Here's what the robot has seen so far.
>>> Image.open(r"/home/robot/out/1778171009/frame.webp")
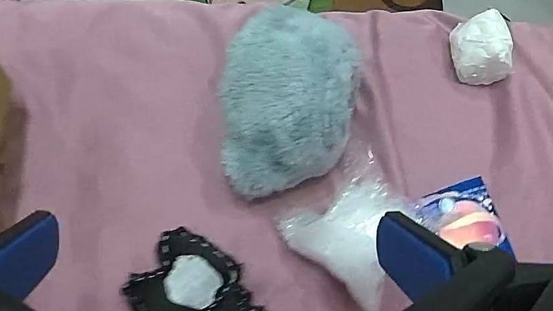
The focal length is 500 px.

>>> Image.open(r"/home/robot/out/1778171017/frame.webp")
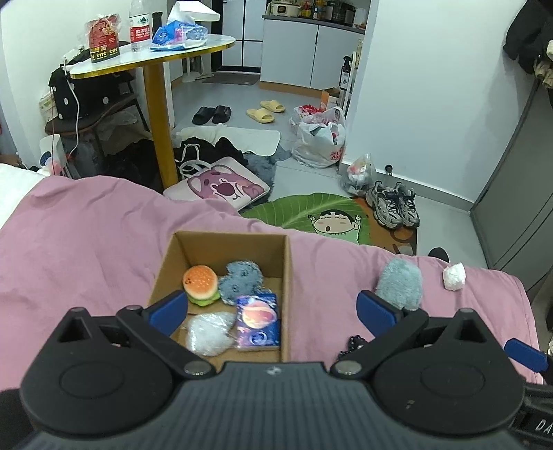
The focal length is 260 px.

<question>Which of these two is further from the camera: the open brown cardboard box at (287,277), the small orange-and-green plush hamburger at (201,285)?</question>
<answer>small orange-and-green plush hamburger</answer>
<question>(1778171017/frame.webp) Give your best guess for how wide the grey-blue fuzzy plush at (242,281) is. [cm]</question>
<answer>6</answer>
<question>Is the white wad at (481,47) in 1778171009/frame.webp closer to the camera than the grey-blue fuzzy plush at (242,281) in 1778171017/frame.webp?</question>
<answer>yes</answer>
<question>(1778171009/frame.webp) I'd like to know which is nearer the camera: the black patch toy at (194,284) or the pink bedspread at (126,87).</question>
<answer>black patch toy</answer>
